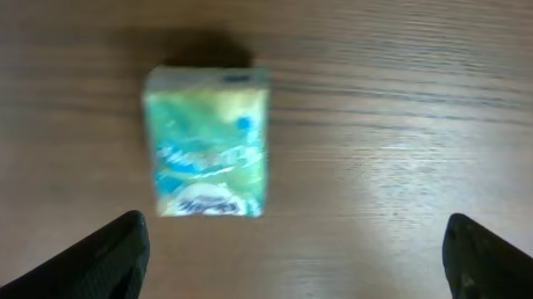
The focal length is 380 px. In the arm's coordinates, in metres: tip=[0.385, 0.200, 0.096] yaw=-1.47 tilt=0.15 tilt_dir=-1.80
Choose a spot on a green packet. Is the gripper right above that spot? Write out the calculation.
Green packet: at (206, 103)
Spot straight below the gripper: (268, 88)
Gap right in the picture ≈ -0.027 m
Gap up in the picture ≈ 0.000 m
Picture right, in the arm's axes = (cos(yaw), sin(yaw)) = (cos(-1.47), sin(-1.47)) = (0.101, -0.995)
Picture up, in the arm's axes = (-sin(yaw), cos(yaw)) = (0.995, 0.101)
Move = gap right × picture right + gap up × picture up = -0.027 × (0.101, -0.995) + 0.000 × (0.995, 0.101) = (-0.003, 0.027) m
Goal = tip + move = (0.385, 0.200) + (-0.003, 0.027) = (0.382, 0.227) m
Distance to move = √((-0.003)² + 0.027²) = 0.027 m
Lined up (within 0.02 m)? 0.027 ≥ 0.02, so no
